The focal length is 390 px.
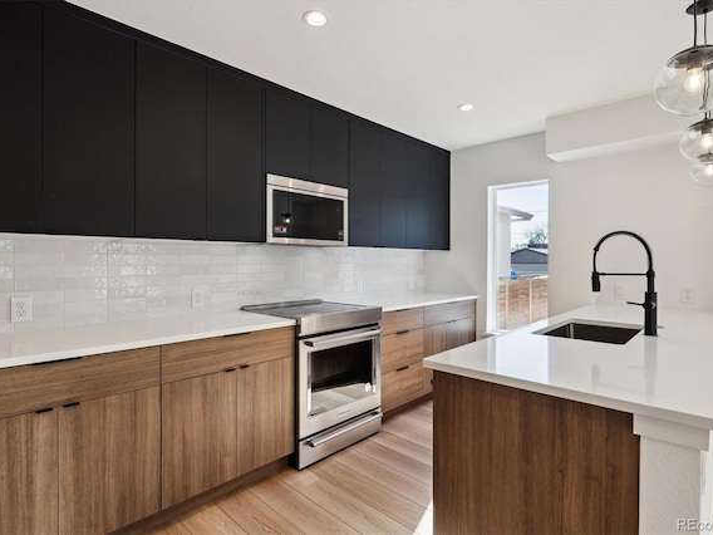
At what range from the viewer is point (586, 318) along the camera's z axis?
2375mm

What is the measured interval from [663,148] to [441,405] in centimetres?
283

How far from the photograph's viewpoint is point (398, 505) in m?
2.01

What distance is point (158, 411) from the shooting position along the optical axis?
1.80 meters

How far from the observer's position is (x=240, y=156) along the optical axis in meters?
2.39

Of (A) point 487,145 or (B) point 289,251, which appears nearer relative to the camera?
(B) point 289,251

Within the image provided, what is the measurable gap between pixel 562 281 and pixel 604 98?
1.46 metres

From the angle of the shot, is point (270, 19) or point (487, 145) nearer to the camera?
point (270, 19)

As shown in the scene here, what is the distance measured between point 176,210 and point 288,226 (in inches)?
28.2

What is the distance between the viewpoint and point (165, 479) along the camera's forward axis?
1829mm

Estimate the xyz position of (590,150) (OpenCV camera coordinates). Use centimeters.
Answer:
(180, -90, 303)

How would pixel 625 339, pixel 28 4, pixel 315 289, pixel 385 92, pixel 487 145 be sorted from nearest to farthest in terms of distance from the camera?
pixel 28 4
pixel 625 339
pixel 385 92
pixel 315 289
pixel 487 145

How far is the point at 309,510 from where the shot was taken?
1.97m

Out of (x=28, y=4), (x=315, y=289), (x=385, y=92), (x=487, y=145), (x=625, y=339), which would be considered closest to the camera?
(x=28, y=4)

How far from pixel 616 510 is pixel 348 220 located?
240 centimetres

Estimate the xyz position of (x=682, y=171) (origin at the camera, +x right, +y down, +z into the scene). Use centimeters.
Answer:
(235, -69, 285)

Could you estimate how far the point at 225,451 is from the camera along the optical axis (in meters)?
2.04

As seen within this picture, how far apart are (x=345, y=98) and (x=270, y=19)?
3.27 feet

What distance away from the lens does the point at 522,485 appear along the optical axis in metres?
1.22

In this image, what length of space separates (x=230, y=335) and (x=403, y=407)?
1.80 meters

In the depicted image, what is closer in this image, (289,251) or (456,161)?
(289,251)

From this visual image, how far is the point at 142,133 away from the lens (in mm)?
1992

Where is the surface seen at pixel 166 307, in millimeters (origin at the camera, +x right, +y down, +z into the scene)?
(-1163, 242, 2412)
